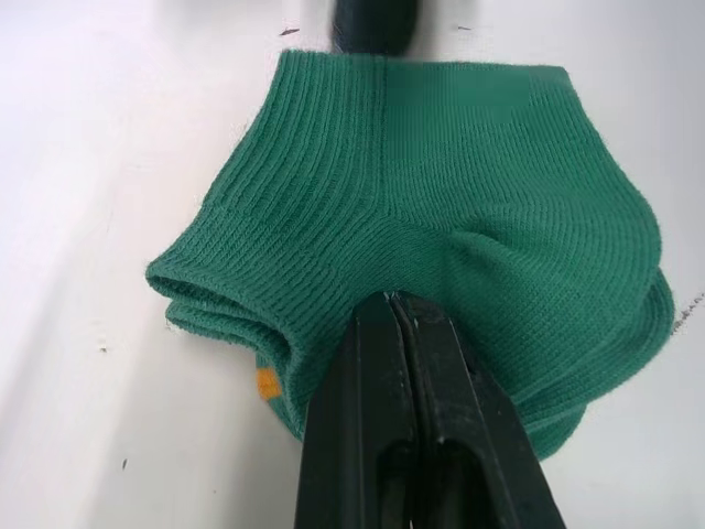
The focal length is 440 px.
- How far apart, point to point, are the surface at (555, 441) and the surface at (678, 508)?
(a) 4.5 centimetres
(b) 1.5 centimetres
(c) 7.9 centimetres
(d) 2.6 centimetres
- d
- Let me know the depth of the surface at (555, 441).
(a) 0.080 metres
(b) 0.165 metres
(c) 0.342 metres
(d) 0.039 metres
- a
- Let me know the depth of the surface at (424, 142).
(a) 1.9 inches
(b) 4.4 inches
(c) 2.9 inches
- b
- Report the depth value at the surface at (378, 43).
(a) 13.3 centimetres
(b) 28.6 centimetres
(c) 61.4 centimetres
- a
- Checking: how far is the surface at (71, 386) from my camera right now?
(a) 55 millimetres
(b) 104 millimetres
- b
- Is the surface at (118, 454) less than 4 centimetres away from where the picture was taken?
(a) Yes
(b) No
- b
